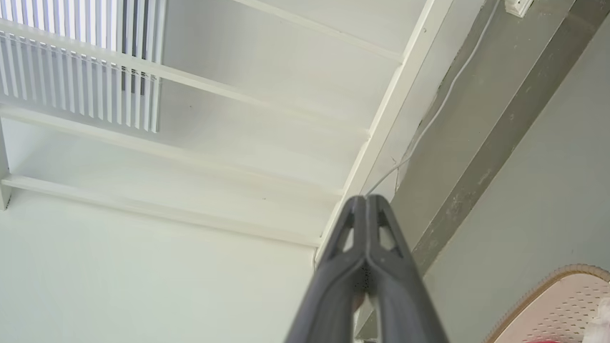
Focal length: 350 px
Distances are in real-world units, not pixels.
Q: Between the spot at column 340, row 143 and the spot at column 366, row 61, how far is it?
A: 26.6 cm
Q: Between the spot at column 394, row 102 and the spot at column 1, row 192, how far is it?
A: 99.1 cm
Q: Between the spot at column 200, row 219 and the spot at column 229, row 31, how far is it?
A: 50.7 cm
Q: what is distance of the spot at column 229, row 31 to the camera
A: 94.5 cm
Q: How far away from the viewer does the spot at column 366, row 61 sit?
A: 97.1 cm
Q: Which is the far one, the spot at column 394, row 102 or the spot at column 1, row 192?
A: The spot at column 1, row 192
Q: How far off is the spot at column 340, row 143 from whoever took this picture?
A: 110.1 cm
Q: Range to the spot at column 277, row 73?
A: 100.7 cm
